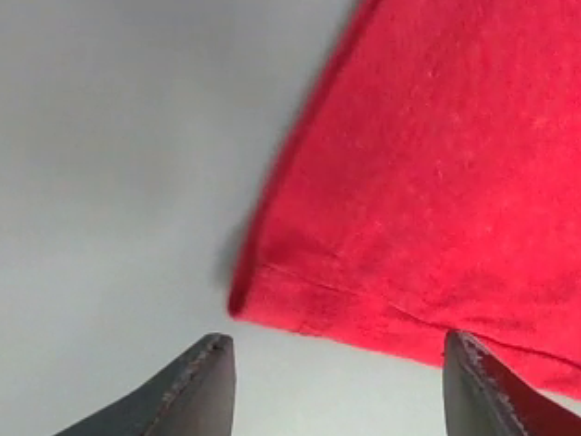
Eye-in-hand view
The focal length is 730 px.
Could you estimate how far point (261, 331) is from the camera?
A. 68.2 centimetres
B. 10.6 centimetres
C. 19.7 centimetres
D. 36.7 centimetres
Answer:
C.
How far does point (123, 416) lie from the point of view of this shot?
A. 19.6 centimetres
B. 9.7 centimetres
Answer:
B.
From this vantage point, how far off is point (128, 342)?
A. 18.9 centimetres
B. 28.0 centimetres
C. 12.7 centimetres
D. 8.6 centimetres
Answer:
A.
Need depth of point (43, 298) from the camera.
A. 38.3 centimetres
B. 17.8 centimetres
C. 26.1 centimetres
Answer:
B.
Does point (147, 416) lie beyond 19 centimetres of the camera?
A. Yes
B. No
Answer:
B.
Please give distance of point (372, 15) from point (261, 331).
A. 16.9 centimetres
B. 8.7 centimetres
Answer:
B.
